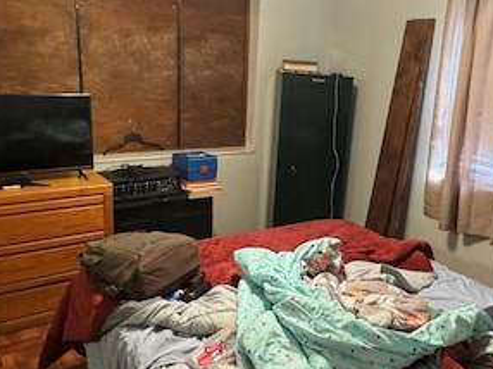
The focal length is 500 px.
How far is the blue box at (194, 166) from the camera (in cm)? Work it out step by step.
Opposite edges: (171, 166), (217, 166)
Physical size ~ 30.6 cm
Apparent size = 217 - 171 = 46 px
Depth = focal length * physical size / apparent size = 500 * 30.6 / 46 = 332.6 cm
